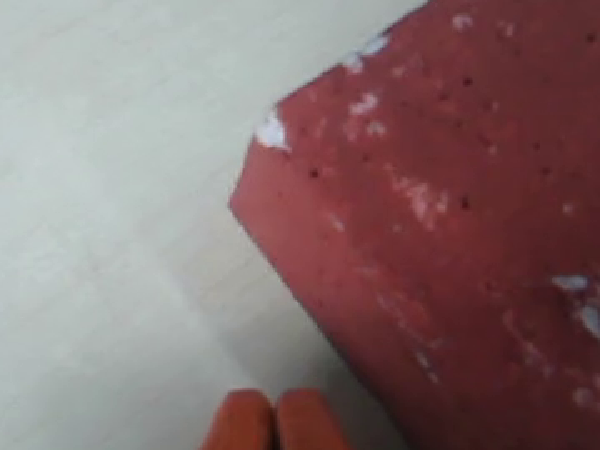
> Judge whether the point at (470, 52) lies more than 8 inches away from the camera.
No
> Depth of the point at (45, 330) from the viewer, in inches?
5.6 inches
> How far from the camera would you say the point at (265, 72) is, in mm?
159 millimetres
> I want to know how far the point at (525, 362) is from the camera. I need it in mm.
101 millimetres
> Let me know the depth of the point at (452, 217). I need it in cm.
10.4 centimetres
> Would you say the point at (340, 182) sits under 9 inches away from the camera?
Yes
